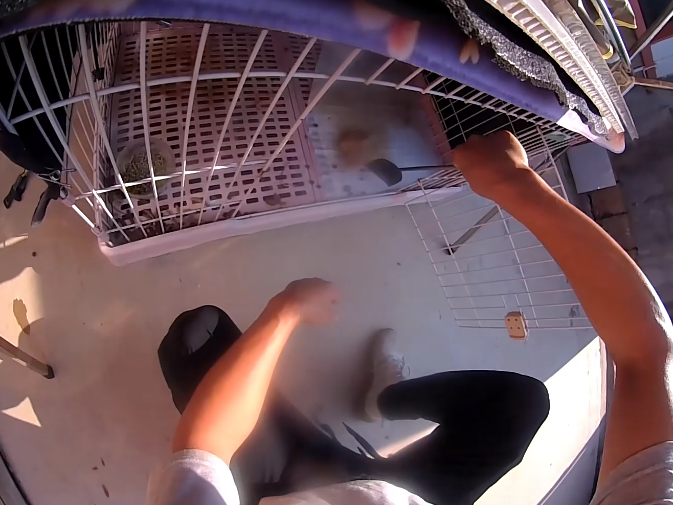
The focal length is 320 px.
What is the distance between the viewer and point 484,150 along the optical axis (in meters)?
0.326

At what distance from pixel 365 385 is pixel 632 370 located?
73.7cm

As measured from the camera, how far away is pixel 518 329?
646 mm

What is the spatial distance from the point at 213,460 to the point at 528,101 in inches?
17.07

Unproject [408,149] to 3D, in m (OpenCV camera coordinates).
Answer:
(0.208, -0.310, 0.888)

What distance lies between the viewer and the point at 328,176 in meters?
0.751

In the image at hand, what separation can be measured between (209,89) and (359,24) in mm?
706

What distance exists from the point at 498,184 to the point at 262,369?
352 mm

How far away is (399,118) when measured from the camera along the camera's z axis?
0.893 m

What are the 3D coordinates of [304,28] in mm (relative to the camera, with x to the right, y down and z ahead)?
(-12, -70, 80)

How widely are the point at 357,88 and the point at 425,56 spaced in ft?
2.663

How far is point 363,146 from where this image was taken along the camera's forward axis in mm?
806

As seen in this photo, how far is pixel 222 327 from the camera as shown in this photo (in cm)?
41.6

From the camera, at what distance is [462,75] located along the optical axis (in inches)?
5.62

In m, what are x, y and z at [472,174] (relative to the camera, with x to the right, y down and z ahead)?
(0.159, -0.094, 0.339)

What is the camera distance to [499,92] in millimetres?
170

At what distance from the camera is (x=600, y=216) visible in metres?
2.123
